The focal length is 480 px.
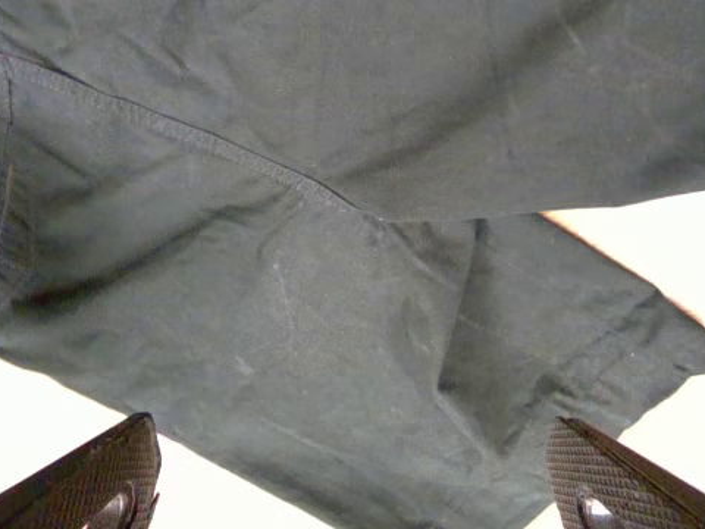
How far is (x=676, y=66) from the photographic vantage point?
199mm

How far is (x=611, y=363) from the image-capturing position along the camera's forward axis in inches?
10.58

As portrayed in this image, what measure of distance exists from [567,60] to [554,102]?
0.018m

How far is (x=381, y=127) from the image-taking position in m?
0.240

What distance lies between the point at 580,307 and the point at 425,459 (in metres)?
0.145

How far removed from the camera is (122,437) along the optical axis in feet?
0.265

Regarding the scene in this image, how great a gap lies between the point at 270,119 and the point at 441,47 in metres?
0.092

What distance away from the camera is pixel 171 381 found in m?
0.339

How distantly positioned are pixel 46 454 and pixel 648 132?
0.508 meters

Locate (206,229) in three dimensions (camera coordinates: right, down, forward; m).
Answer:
(-0.087, -0.021, 0.286)

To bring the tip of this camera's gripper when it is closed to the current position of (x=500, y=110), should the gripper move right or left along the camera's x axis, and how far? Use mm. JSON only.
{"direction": "right", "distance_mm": 69}

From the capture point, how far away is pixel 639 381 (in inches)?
10.69

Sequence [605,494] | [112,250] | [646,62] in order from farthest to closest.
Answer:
[112,250], [646,62], [605,494]

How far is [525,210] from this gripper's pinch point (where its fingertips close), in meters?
0.181

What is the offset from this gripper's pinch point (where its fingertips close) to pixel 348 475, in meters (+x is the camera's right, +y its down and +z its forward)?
(-0.004, 0.118, 0.249)

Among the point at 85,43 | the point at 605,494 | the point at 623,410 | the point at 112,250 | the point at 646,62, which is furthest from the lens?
the point at 112,250

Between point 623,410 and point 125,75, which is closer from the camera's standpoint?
point 125,75

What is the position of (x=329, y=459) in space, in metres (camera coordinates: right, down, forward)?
(-0.016, 0.139, 0.341)

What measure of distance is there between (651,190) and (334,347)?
0.193 meters

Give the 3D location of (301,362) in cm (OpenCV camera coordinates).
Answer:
(-3.2, 6.3, 30.8)

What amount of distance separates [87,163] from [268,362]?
16.3 cm

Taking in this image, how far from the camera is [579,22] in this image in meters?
0.202

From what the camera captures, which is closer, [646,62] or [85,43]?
[646,62]

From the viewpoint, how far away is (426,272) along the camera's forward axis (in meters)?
0.270

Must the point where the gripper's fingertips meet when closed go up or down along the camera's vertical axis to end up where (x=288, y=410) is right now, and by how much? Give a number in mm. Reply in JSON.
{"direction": "down", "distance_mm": 66}

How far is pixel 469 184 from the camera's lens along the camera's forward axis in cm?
24.3

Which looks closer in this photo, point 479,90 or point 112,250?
point 479,90
